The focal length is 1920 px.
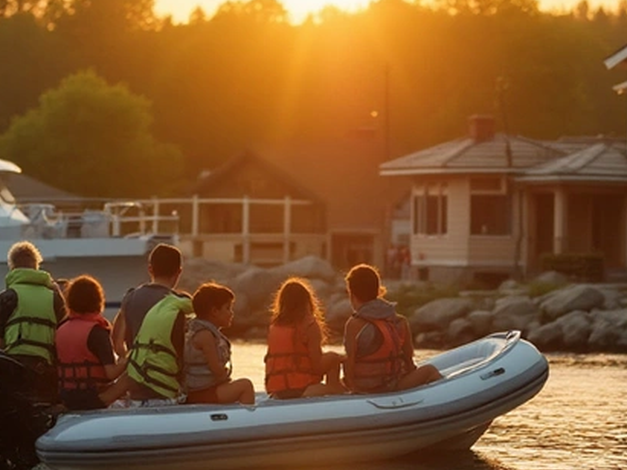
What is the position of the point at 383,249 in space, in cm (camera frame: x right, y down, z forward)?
(236, 49, 6435)

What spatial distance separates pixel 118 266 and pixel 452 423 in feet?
61.9

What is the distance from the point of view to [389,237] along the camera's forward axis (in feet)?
212

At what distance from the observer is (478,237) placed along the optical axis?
1928 inches

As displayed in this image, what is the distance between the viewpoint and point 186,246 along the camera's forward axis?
58742 mm

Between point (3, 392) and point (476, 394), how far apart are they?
13.3 feet

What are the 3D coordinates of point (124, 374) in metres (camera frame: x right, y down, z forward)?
(-1.53, 1.13, 15.50)

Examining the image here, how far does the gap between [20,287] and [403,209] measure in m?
49.8

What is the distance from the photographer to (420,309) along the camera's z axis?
40.8 m

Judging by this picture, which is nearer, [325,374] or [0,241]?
[325,374]

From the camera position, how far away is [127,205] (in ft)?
115

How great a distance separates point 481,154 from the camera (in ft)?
164

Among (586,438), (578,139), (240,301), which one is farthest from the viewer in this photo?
(578,139)

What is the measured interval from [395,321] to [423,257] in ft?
114

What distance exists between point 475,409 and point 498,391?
0.93 feet

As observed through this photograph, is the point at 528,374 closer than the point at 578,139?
Yes

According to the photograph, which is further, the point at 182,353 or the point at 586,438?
the point at 586,438

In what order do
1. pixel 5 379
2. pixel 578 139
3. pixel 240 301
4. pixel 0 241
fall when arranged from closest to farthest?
1. pixel 5 379
2. pixel 0 241
3. pixel 240 301
4. pixel 578 139

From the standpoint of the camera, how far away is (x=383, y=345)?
16.1 meters

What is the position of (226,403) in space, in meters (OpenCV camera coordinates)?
(-0.71, 1.37, 15.64)

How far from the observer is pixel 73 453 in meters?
15.0

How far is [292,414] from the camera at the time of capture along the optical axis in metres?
15.7

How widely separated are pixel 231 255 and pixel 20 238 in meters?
24.2
